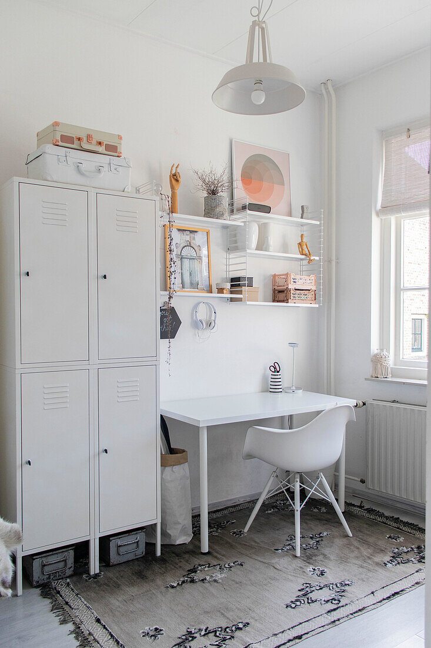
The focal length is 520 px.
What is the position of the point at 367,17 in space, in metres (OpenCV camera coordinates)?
(0.87, -1.75, 3.00)

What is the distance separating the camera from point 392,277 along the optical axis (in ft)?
12.1

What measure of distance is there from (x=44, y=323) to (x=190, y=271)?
1126 millimetres

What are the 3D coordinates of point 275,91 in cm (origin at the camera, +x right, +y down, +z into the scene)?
(26, -99, 223)

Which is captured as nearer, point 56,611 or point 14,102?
point 56,611

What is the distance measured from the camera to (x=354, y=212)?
3.81m

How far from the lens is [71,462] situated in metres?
2.50

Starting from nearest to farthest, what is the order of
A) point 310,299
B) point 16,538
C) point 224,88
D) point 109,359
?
point 16,538 → point 224,88 → point 109,359 → point 310,299

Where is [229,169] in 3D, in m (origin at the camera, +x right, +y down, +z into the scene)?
(0.09, -1.04, 3.54)

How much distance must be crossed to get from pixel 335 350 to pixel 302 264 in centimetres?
69

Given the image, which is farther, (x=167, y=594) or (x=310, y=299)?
(x=310, y=299)

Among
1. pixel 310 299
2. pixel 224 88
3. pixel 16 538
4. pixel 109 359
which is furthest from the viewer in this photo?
pixel 310 299

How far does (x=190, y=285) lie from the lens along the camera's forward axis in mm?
3301

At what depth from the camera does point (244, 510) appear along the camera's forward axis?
3.49 m

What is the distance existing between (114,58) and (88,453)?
7.34 ft

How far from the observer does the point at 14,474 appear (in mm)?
2393

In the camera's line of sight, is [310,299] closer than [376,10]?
No

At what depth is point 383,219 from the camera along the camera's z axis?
12.3 ft

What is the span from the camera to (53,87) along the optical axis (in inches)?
112

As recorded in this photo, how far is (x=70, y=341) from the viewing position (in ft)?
8.21

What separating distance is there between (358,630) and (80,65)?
3.12 meters

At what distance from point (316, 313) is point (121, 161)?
202 centimetres

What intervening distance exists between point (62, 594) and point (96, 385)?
0.95 meters
